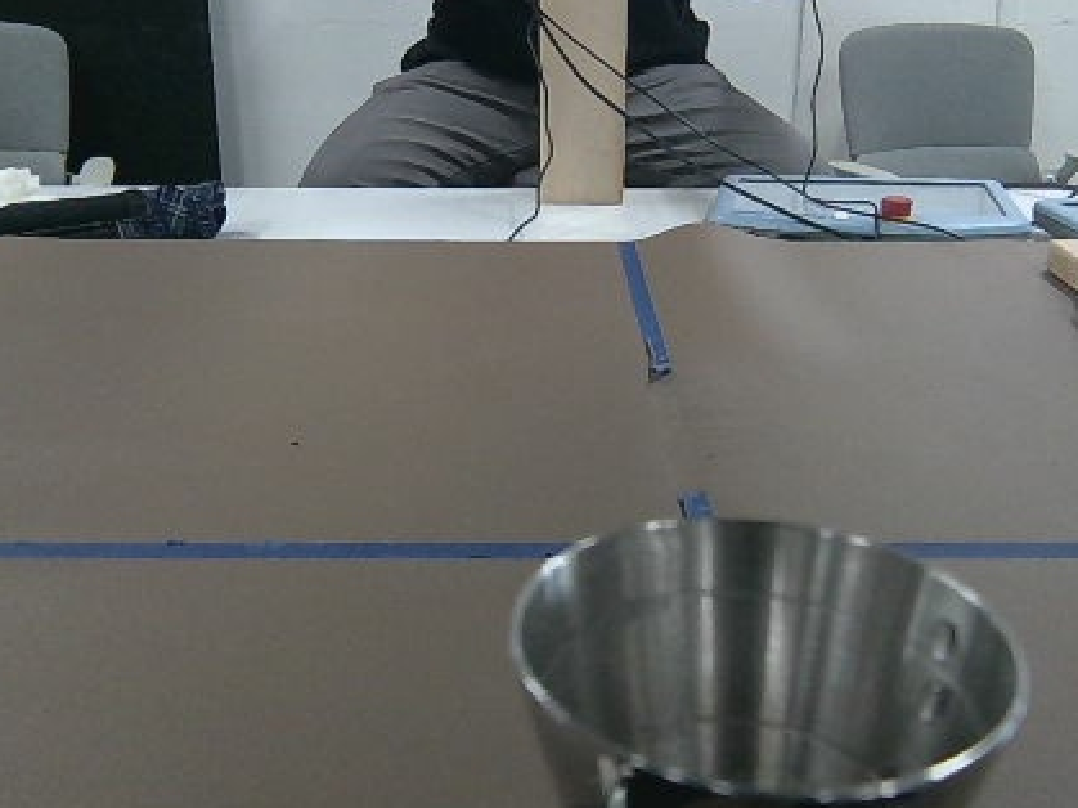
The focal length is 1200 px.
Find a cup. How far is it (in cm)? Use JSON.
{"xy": [773, 714], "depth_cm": 13.6}
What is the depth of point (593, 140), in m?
1.32
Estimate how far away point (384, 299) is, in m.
0.63
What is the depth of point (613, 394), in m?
0.50
